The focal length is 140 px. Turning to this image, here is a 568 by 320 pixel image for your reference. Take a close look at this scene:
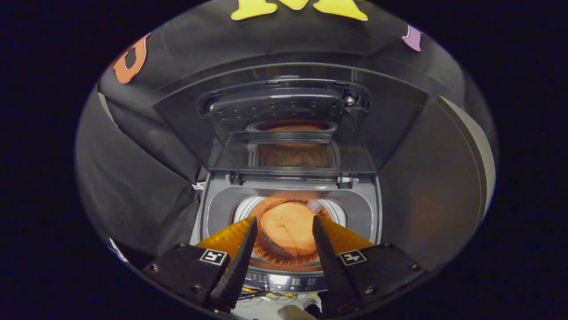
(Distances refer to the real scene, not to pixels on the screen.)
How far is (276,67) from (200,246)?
0.18 metres

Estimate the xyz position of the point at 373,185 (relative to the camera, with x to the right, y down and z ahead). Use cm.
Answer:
(16.8, 5.5, 24.2)

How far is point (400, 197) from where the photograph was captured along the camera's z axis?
0.595 feet

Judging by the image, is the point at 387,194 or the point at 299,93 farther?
the point at 387,194

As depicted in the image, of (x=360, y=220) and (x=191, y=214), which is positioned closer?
(x=360, y=220)

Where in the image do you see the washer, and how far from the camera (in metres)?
[213,209], 0.232 metres

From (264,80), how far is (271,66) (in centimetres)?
1.7

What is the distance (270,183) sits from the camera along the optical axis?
0.817 feet

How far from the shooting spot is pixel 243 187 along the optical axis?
0.815 ft

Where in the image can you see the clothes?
(286, 231)

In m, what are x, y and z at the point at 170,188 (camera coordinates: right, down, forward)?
(-0.842, 0.223, 0.737)

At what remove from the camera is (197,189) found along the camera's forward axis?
3.332 ft

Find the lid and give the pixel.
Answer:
[275,111]

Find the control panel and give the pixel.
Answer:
(284, 282)

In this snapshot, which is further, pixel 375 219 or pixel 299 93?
pixel 375 219

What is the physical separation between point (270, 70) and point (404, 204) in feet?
0.93

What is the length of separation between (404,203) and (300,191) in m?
0.19

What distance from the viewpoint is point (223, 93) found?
12.3cm

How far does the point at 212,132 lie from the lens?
0.557ft

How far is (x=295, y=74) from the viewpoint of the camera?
0.350 feet

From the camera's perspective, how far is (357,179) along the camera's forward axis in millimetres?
249
